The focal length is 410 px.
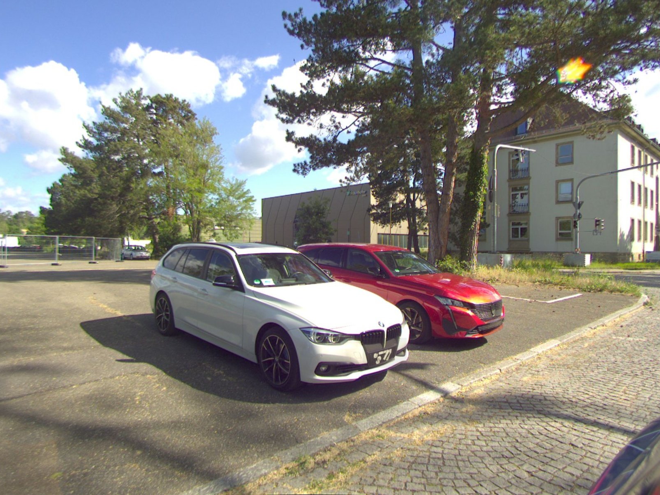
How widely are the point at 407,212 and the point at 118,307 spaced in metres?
36.1

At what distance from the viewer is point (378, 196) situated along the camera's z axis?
50321mm

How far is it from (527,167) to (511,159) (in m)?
1.88

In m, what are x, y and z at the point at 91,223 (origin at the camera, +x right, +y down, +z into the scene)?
(-23.03, -2.24, 38.36)

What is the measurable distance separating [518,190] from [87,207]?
1743 inches

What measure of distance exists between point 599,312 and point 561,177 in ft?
116

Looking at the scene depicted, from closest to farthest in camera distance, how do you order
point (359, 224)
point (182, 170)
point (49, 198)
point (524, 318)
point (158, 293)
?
1. point (158, 293)
2. point (524, 318)
3. point (182, 170)
4. point (359, 224)
5. point (49, 198)

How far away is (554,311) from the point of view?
378 inches

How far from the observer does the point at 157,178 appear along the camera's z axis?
4496cm

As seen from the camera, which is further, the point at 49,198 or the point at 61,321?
the point at 49,198

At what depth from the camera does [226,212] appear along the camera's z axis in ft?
131

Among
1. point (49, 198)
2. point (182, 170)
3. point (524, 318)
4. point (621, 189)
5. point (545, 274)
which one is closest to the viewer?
point (524, 318)

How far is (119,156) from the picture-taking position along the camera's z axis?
4541cm

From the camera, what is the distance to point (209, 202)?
150 feet

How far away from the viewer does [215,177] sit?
4147 cm

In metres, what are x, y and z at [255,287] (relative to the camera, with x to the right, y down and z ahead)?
(-0.90, 0.46, 4.83)

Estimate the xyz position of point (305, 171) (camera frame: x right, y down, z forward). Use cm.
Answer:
(-116, -338, 1891)

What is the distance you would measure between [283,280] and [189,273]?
1519 millimetres

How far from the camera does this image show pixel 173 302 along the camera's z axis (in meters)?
5.95

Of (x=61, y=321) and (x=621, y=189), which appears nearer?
(x=61, y=321)

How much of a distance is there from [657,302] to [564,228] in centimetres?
3468

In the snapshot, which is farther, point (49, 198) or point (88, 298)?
point (49, 198)

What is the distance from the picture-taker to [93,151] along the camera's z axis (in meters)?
43.1
